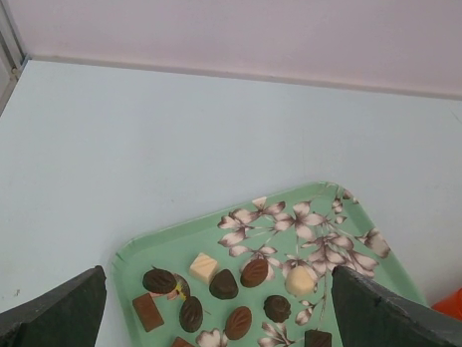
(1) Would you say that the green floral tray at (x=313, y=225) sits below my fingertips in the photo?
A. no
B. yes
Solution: A
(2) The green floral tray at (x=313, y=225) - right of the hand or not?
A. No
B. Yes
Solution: B
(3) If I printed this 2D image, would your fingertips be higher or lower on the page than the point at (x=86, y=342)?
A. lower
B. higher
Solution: B
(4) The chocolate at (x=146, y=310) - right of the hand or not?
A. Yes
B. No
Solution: B
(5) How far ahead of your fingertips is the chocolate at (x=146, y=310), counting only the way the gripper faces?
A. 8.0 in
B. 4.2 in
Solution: B
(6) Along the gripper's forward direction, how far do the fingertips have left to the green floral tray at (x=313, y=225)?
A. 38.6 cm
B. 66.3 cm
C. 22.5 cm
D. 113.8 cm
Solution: C
